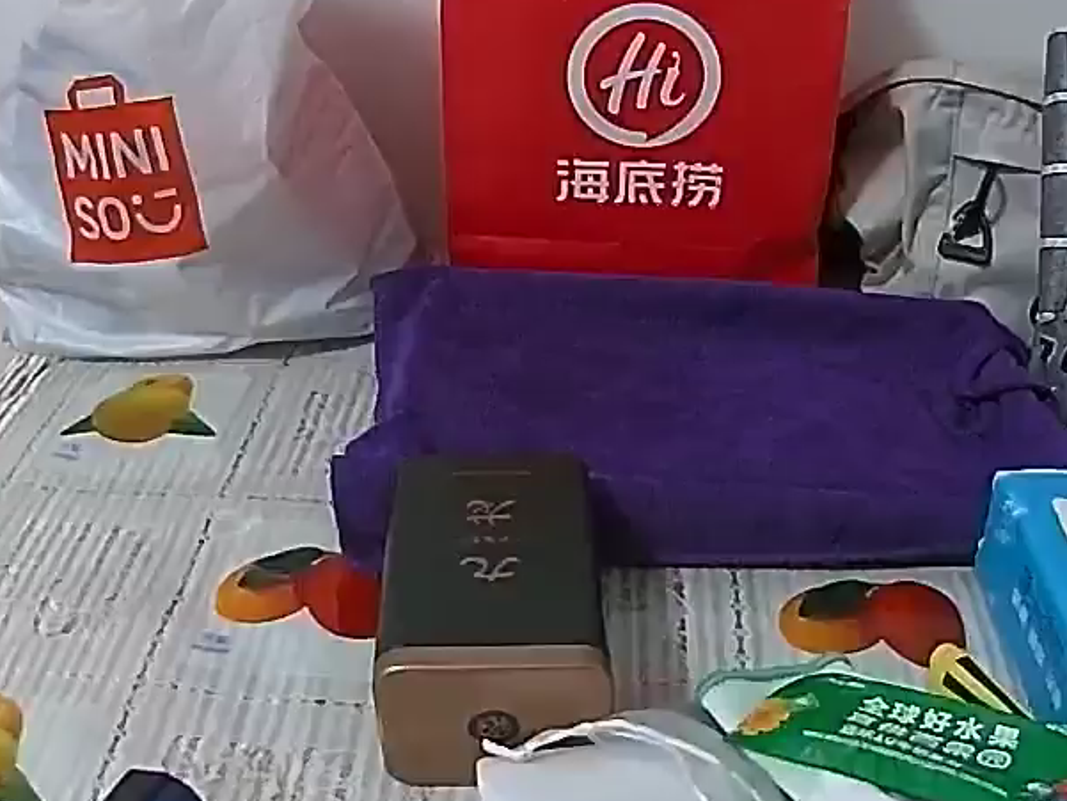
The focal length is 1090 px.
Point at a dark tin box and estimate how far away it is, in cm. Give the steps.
Location: (494, 615)
Opposite edges: (378, 626), (604, 613)
Size in pixels = sqrt((604 - 378)^2 + (626 - 613)^2) = 226 px
True size: about 7.8 cm
Distance from the camera = focal length * true size / size in pixels = 1090 * 7.8 / 226 = 37.6 cm
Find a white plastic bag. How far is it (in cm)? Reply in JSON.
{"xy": [157, 91], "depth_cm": 46.8}
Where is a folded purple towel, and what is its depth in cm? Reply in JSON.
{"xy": [671, 420], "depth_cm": 57.3}
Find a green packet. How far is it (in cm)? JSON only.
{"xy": [938, 748], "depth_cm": 33.1}
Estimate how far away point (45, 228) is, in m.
0.522
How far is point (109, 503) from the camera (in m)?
0.484
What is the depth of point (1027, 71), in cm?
61.2
